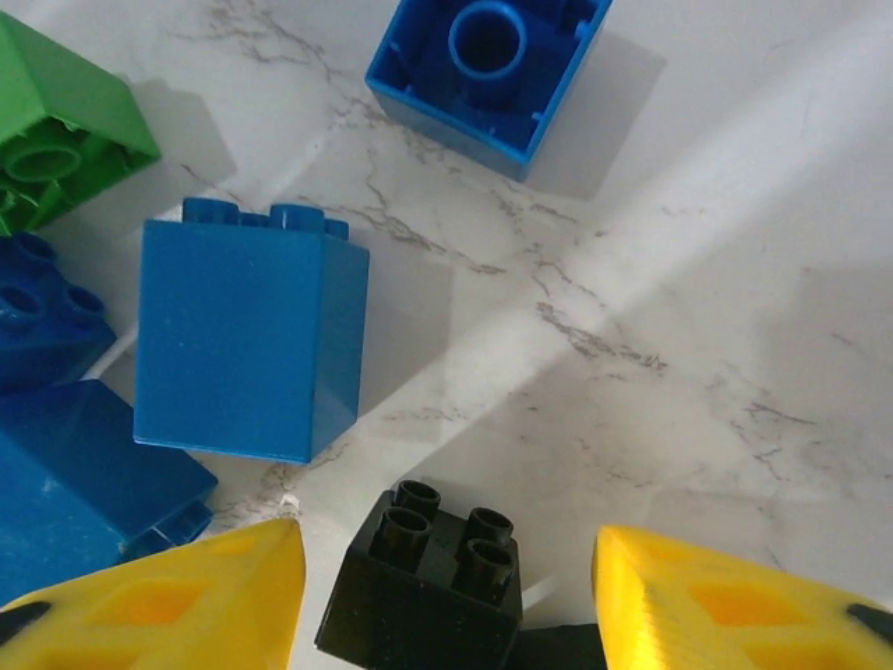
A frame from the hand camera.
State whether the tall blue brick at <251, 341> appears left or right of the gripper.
Hmm, left.

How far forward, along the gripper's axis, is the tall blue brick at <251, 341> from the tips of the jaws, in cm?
Roughly 1.2cm ahead of the tips.

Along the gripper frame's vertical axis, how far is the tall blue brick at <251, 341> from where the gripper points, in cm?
It's 3.4cm up in the gripper's frame.

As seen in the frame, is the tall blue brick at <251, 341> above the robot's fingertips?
Yes.

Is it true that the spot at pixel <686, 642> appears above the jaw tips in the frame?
No.

